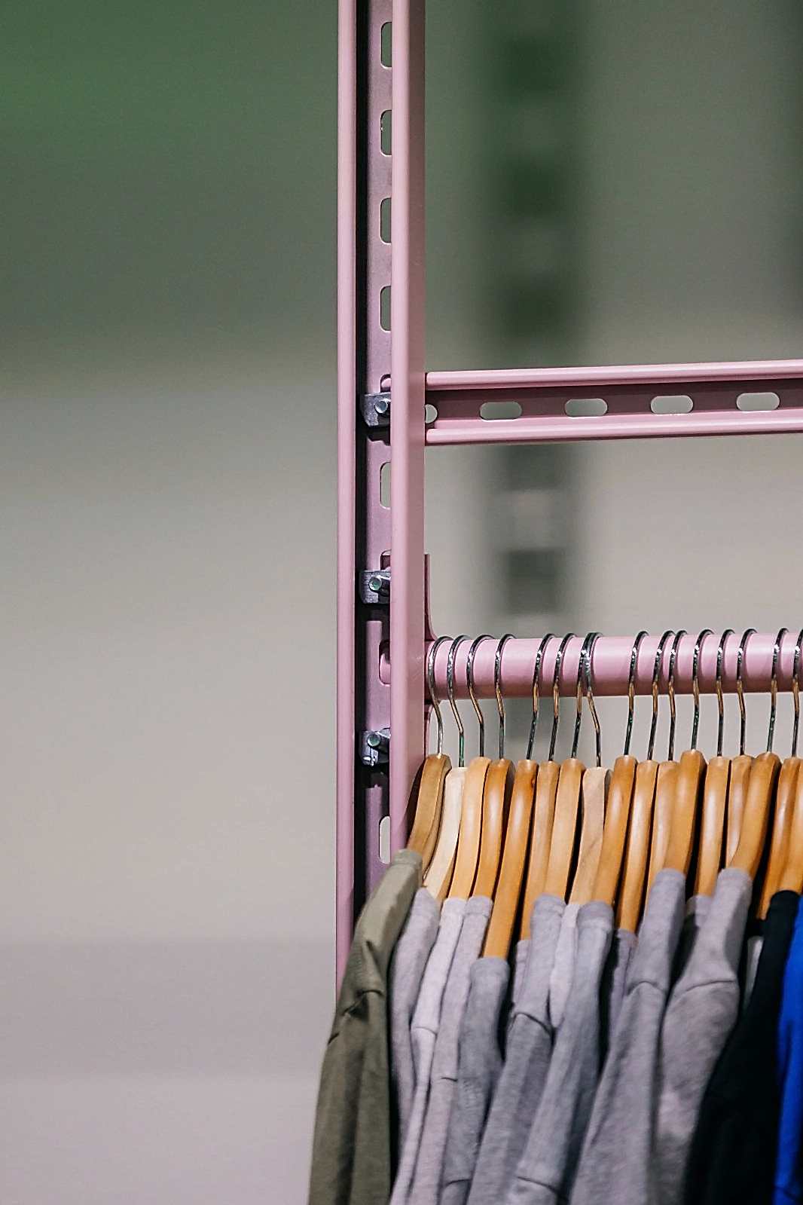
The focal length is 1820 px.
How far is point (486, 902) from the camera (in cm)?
88.4
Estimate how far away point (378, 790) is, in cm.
95.1
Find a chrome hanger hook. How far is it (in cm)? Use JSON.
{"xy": [453, 698], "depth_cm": 94.0}
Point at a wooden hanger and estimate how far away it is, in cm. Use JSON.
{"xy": [636, 822], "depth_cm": 88.9}
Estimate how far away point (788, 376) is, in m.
0.944
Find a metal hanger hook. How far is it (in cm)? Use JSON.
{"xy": [656, 691], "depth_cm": 92.4}
